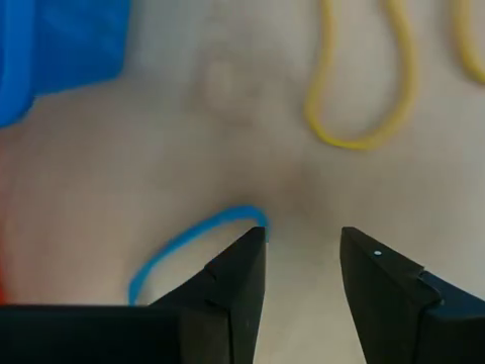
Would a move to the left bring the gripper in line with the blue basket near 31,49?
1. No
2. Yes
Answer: 2. Yes
